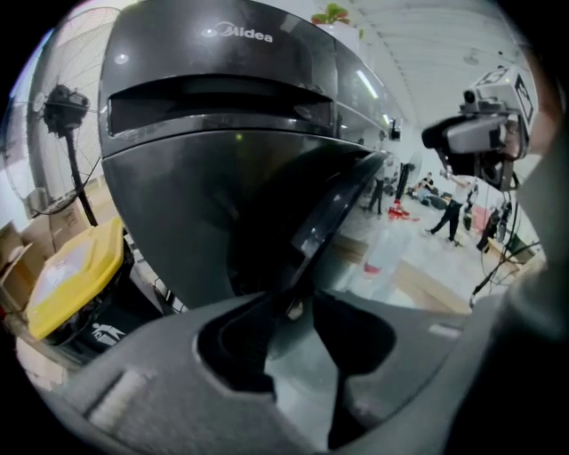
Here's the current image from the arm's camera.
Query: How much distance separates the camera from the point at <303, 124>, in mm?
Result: Roughly 114 mm.
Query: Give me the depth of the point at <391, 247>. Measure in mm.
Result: Roughly 546 mm.
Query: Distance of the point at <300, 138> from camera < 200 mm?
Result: Yes.
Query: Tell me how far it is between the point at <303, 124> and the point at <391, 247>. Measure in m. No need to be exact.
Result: Roughly 0.67 m.
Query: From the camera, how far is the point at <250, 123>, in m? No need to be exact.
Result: Roughly 0.09 m.
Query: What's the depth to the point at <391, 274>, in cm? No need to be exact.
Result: Roughly 54 cm.
